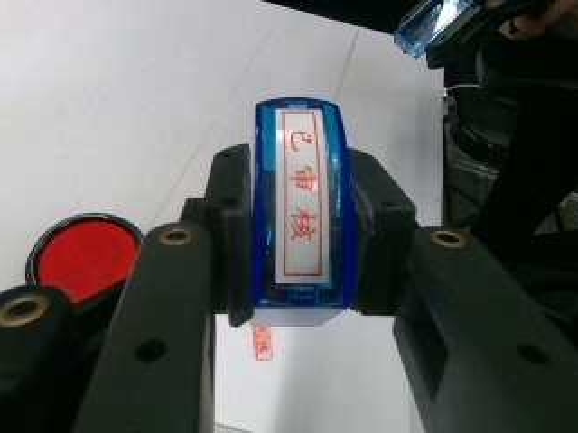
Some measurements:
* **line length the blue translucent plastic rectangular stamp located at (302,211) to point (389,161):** 26.6 cm
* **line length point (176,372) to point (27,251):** 23.5 cm
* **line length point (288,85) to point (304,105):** 29.3 cm
